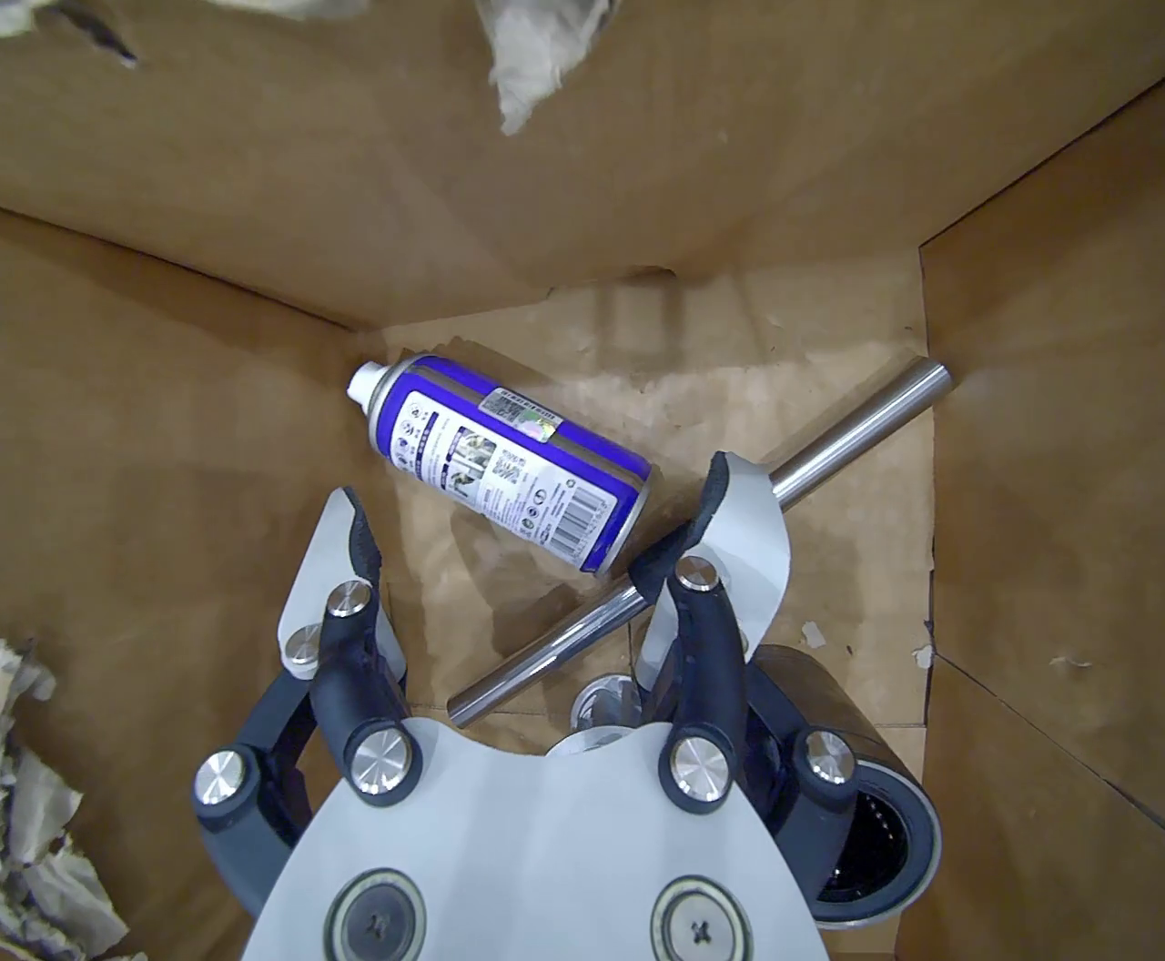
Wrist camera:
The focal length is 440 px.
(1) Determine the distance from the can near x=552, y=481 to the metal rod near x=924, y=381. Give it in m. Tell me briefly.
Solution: Around 0.12 meters, point to point.
